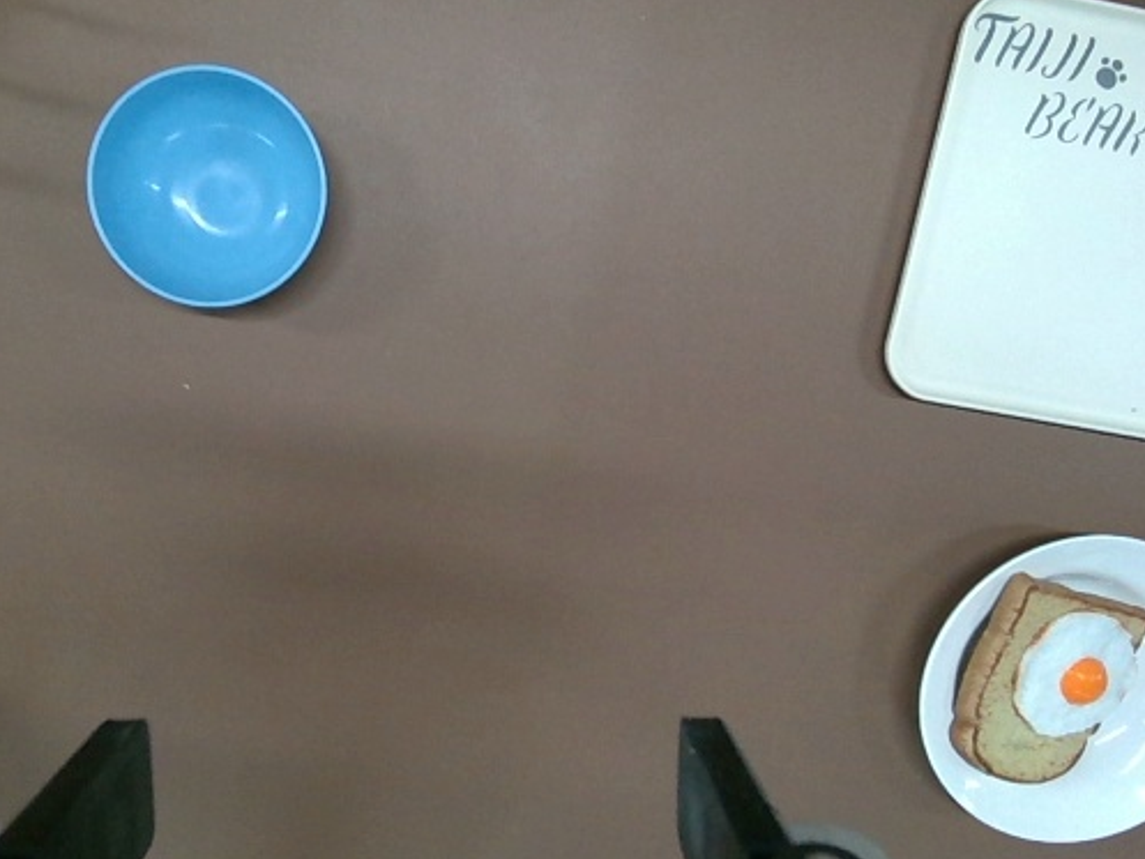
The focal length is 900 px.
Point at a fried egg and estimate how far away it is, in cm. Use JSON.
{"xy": [1074, 678], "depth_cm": 58.1}
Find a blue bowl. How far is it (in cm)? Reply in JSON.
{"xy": [208, 192], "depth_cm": 53.8}
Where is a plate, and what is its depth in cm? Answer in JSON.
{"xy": [1141, 763], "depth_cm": 61.0}
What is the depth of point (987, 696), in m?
0.58
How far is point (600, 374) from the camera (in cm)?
57.9
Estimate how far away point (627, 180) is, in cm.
56.1
